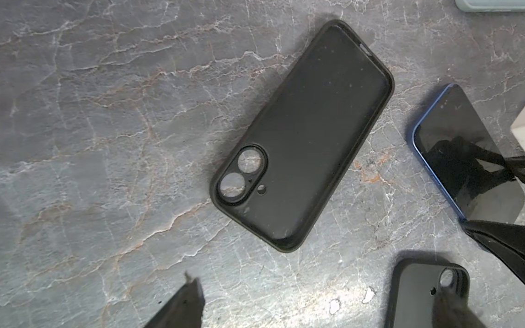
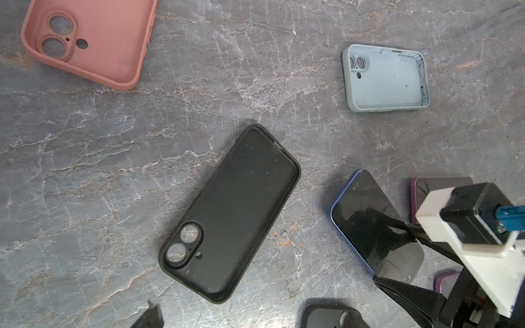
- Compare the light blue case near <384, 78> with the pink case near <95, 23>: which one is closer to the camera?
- the pink case
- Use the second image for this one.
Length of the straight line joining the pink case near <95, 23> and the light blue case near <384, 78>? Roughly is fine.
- 324 millimeters
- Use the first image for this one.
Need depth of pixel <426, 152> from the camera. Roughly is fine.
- 243 millimeters
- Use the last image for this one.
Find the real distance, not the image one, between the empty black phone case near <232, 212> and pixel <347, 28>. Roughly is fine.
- 257 millimeters
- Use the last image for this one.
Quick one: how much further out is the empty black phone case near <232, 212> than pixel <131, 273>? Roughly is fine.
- 41 millimeters
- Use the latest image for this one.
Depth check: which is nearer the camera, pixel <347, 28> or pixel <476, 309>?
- pixel <476, 309>
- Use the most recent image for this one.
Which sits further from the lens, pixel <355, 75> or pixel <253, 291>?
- pixel <355, 75>
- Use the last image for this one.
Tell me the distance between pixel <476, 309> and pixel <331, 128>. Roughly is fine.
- 199 millimeters
